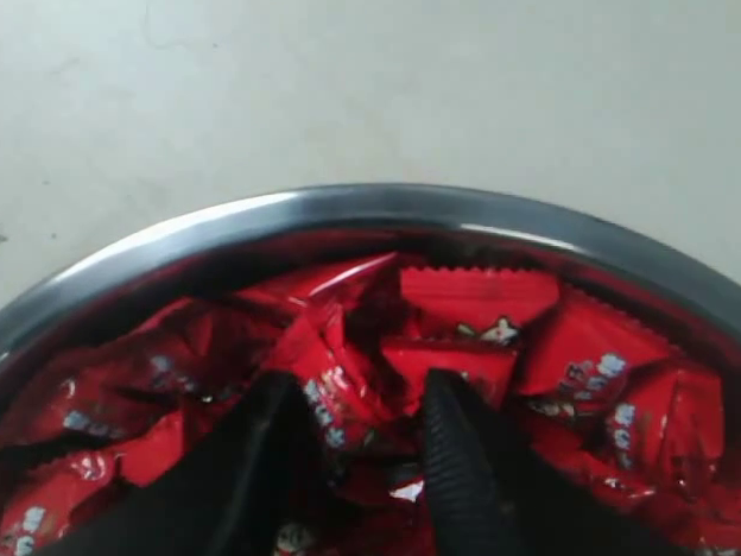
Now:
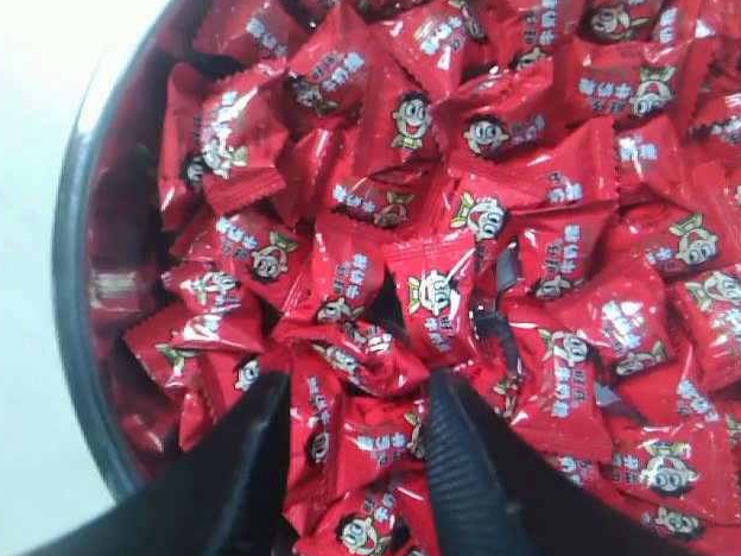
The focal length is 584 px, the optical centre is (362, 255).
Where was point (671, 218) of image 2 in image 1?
out of view
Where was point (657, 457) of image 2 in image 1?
out of view
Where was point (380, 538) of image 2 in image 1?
out of view
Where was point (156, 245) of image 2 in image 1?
out of view
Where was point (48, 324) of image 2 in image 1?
out of view
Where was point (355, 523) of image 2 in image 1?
out of view
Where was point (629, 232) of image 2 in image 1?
out of view
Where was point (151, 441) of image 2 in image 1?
out of view
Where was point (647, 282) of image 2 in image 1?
out of view
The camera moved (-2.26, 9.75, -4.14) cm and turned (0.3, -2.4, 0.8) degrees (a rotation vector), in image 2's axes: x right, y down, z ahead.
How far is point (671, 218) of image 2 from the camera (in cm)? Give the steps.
Match in image 1: out of view, so can't triangulate
Estimated depth ≈ 16.7 cm
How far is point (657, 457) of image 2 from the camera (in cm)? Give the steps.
Match in image 1: out of view, so can't triangulate
Estimated depth ≈ 16.6 cm
